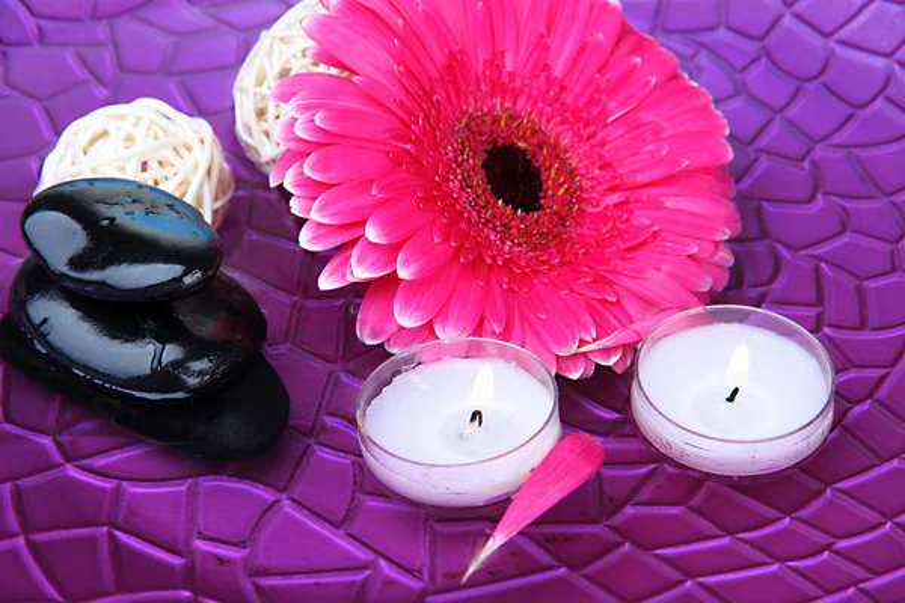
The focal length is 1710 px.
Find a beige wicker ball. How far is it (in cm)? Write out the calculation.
Pixel: (145, 154)
Edge pixels: (61, 137), (228, 169)
Apparent span = √((228 - 61)² + (169 - 137)²) = 170 px
True span ≈ 3.8 cm
Distance = focal length × true span / apparent span = 1710 × 3.8 / 170 = 38.2 cm
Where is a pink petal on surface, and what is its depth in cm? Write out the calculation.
Pixel: (545, 489)
Edge pixels: (462, 582), (595, 439)
Apparent span = √((595 - 462)² + (582 - 439)²) = 195 px
True span ≈ 3.8 cm
Distance = focal length × true span / apparent span = 1710 × 3.8 / 195 = 33.3 cm
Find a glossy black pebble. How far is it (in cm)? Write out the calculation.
Pixel: (142, 335)
Edge pixels: (12, 317), (260, 347)
Apparent span = √((260 - 12)² + (347 - 317)²) = 250 px
True span ≈ 5.0 cm
Distance = focal length × true span / apparent span = 1710 × 5.0 / 250 = 34.2 cm
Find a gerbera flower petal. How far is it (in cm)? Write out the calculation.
Pixel: (347, 165)
Edge pixels: (305, 165), (394, 163)
Apparent span = √((394 - 305)² + (165 - 163)²) = 89 px
True span ≈ 1.9 cm
Distance = focal length × true span / apparent span = 1710 × 1.9 / 89 = 36.5 cm
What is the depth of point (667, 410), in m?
0.345
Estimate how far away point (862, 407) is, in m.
0.359
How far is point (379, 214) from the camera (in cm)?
35.4
